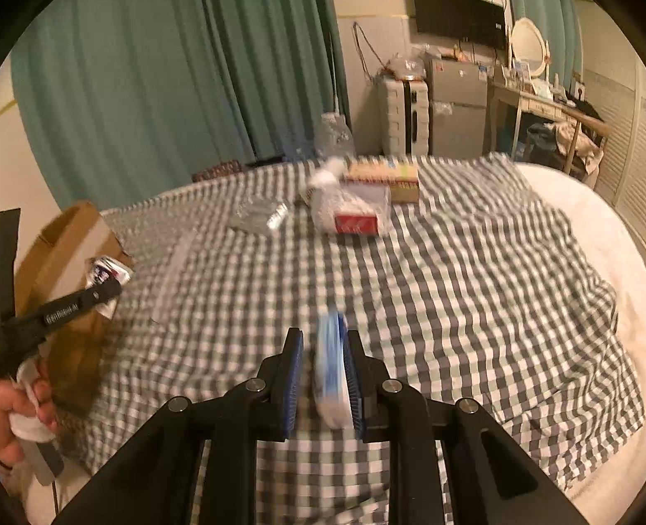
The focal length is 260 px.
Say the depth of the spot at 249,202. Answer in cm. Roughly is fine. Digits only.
39
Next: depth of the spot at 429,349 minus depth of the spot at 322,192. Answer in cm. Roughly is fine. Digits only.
-10
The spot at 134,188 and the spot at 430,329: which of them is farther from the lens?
spot at 134,188
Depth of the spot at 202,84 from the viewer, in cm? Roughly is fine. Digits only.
129
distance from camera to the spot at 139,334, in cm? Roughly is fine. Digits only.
26
